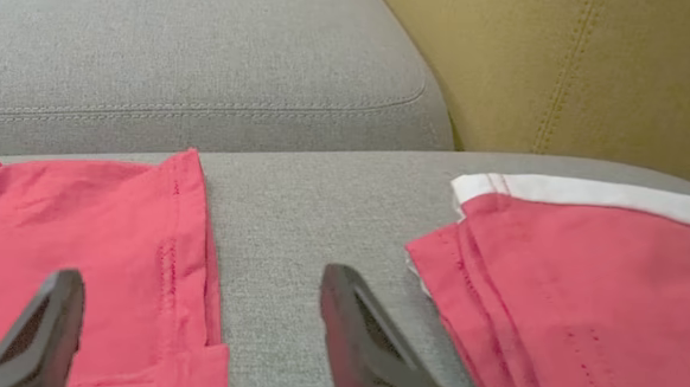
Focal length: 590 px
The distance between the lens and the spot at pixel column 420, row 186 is 31.2 centimeters.
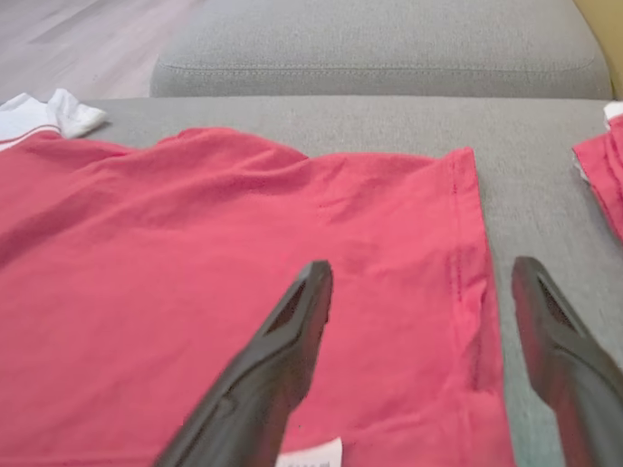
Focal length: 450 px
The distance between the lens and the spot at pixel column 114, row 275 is 22.7 centimeters.
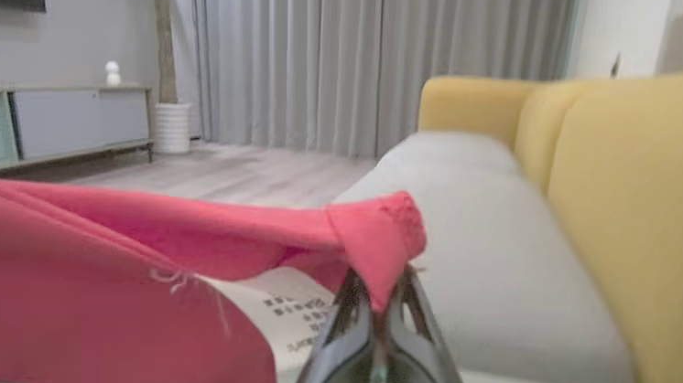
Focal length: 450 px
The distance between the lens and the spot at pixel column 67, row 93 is 243.2 centimeters.
